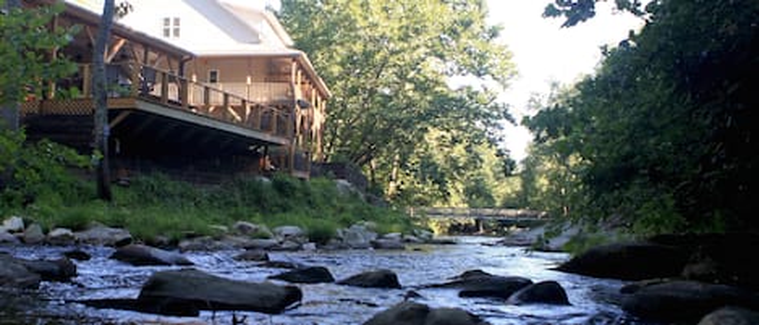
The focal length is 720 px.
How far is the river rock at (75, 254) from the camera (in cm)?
896.5
